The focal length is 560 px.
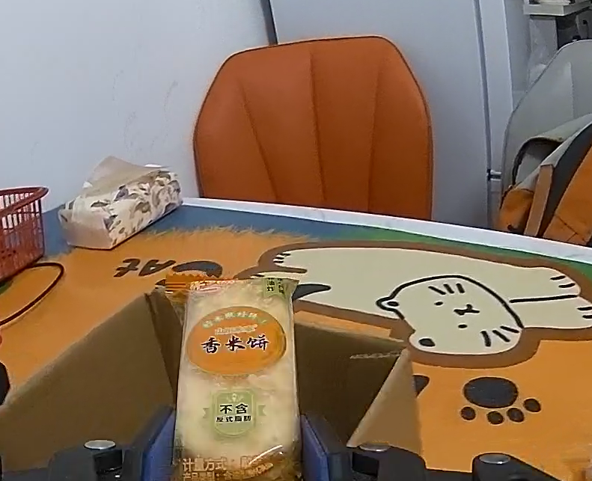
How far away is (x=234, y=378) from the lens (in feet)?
0.465

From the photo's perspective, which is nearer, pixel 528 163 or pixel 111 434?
pixel 111 434

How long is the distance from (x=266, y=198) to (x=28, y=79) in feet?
1.763

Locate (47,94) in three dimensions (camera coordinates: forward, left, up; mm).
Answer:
(832, 400, 247)

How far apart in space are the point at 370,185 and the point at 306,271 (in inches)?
24.51

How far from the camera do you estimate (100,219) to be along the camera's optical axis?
0.623 metres

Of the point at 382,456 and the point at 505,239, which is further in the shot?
the point at 505,239

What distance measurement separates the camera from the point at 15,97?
0.784 metres

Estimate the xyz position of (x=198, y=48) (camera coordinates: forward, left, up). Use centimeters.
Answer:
(109.9, 19.3, 39.9)

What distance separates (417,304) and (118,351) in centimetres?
25.4

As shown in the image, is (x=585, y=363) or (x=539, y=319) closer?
(x=585, y=363)

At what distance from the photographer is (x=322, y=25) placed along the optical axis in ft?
3.837

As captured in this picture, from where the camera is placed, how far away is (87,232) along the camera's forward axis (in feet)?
2.085

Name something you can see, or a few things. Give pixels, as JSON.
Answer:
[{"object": "orange-and-clear rice cracker packet", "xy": [236, 384]}]

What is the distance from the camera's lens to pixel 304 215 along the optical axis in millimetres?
655

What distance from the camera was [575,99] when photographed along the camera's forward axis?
81.6cm

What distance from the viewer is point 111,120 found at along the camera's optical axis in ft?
3.116

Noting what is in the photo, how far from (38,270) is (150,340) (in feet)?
1.251
